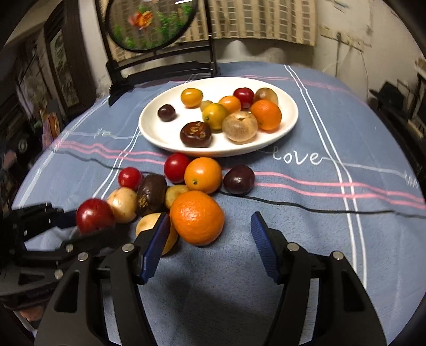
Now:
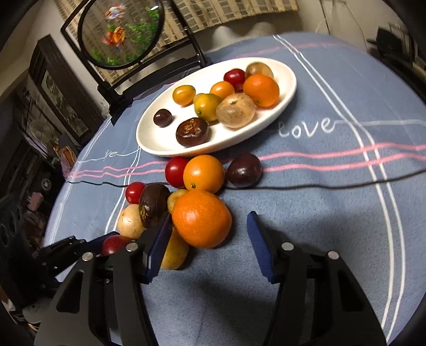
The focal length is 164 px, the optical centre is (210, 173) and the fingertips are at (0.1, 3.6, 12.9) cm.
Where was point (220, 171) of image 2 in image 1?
[220, 175]
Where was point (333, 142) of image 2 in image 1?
[317, 173]
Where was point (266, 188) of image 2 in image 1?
[255, 199]
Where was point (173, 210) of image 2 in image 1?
[173, 204]
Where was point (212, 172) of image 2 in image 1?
[213, 175]
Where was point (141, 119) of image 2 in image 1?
[145, 108]
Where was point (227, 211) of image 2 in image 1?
[222, 213]
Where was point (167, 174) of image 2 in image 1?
[166, 167]
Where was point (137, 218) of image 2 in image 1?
[129, 203]
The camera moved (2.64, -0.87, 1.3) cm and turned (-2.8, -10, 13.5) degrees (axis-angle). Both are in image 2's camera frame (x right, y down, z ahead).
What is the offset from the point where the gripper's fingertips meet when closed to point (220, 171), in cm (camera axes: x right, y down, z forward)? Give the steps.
In image 1: (220, 175)
Lens distortion: small
Corrected for the turn = (220, 175) rotated by (2.8, 10, -13.5) degrees = (248, 161)
Parallax in x = 248 − 220 = 28 px
Pixels from centre = 248 − 210 = 38 px
Depth = (focal length × move right − pixels from centre × move ahead) ÷ parallax = (164 × 2.64 − 38 × 1.3) ÷ 28 = (432.96 − 49.4) ÷ 28 = 383.56 ÷ 28 = 13.7 cm
Right of the camera = (x − centre x) × depth ÷ focal length = (220 − 210) × 13.7 ÷ 164 = 0.8 cm
Down from the camera = (y − centre y) × depth ÷ focal length = (171 − 173) × 13.7 ÷ 164 = -0.2 cm
Offset = (right, down, depth) − fingertips = (0.8, -0.2, 13.7) − (0.1, 3.6, 12.9) = (0.7, -3.8, 0.8) cm
Between the fingers? no
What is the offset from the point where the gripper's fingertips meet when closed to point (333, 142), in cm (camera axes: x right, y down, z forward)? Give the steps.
In image 1: (317, 173)
Lens distortion: too large to triangulate
Estimated depth ≈ 12.1 cm
Right of the camera ≈ 11.6 cm
Down from the camera ≈ -3.0 cm
Offset = (right, down, depth) − fingertips = (11.6, -3.0, 12.1) − (0.1, 3.6, 12.9) = (11.5, -6.6, -0.8) cm
Between the fingers? no
